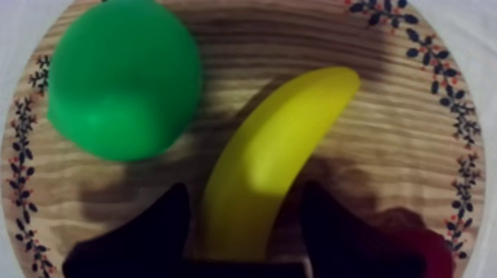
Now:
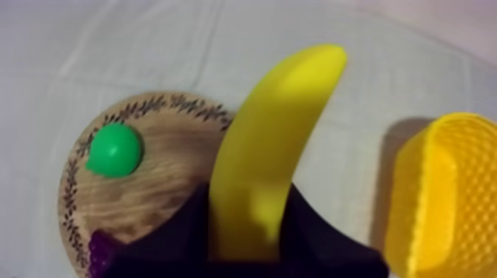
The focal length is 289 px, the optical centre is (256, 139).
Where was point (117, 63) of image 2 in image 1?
out of view
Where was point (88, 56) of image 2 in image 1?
out of view
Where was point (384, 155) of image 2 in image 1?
out of view
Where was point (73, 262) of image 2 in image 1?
out of view
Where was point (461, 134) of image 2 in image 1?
out of view
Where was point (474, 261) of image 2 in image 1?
out of view
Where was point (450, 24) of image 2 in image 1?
out of view
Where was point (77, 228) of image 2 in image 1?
[44, 250]
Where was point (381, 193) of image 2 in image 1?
out of view
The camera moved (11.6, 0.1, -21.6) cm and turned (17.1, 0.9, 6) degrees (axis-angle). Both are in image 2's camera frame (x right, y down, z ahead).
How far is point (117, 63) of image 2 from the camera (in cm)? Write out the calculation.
In image 1: out of view, so can't triangulate
Depth by eye: about 37.6 cm
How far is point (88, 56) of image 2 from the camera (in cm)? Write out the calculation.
In image 1: out of view, so can't triangulate
Depth by eye: about 37.7 cm
